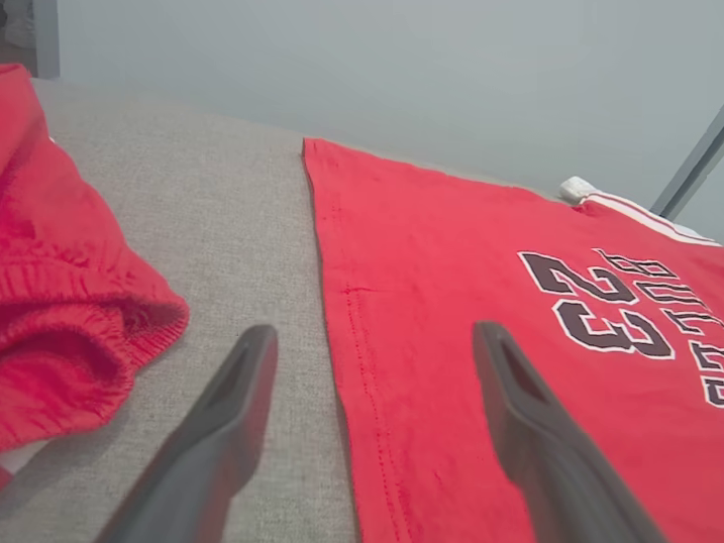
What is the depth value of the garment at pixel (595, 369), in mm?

approx. 266 mm

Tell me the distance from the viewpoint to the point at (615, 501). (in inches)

approx. 2.4 in

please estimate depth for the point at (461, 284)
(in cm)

approx. 29.6 cm

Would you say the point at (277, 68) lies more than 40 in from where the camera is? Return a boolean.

false

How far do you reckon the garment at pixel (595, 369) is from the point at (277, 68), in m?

approx. 0.606 m

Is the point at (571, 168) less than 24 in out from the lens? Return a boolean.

false

